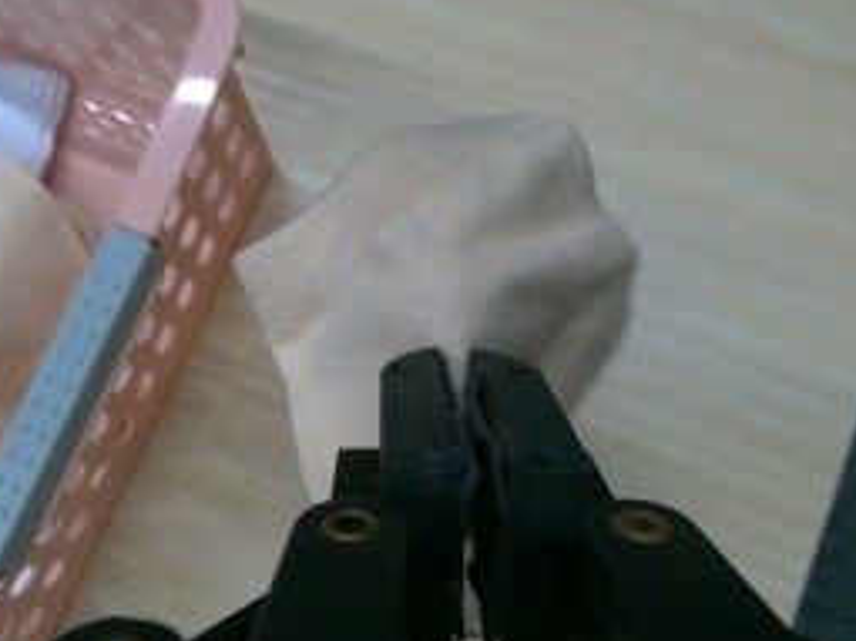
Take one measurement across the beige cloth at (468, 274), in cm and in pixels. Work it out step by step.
True size ≈ 7.3 cm
Endpoints: (272, 347), (612, 221)
Size in pixels = sqrt((612 - 272)^2 + (347 - 221)^2) = 363 px
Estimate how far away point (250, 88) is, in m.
0.258
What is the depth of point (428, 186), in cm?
13.1
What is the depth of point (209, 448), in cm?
23.7
